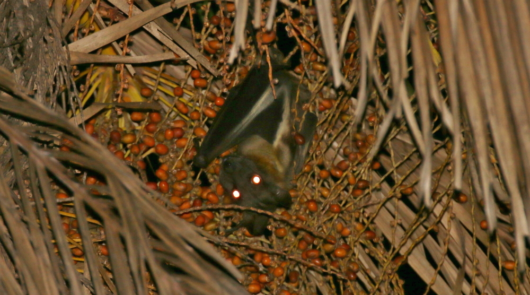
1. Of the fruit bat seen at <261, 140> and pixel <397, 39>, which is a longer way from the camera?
fruit bat seen at <261, 140>
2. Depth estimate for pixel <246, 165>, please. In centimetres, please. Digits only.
89.0
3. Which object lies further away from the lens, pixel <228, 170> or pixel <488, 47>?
pixel <228, 170>
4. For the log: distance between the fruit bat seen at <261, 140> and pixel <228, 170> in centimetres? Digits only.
5.8
